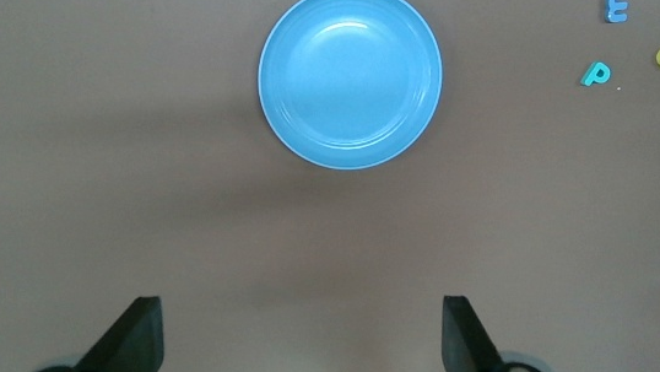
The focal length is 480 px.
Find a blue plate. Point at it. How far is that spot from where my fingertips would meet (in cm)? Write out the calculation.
Where the fingertips would meet: pixel (304, 306), depth ≈ 16.4 cm
Blue plate: pixel (350, 65), depth ≈ 52.1 cm
Forward = object depth - fingertip depth = 52.1 - 16.4 = 35.7 cm
Right of the fingertips ≈ 2.8 cm
Down from the fingertips ≈ -12.9 cm
Total distance = sqrt(forward^2 + right^2 + down^2) = sqrt(35.7^2 + 2.8^2 + (-12.9)^2) = 38.1 cm
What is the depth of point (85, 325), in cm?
55.6
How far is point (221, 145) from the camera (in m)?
0.525
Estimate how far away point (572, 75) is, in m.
0.568
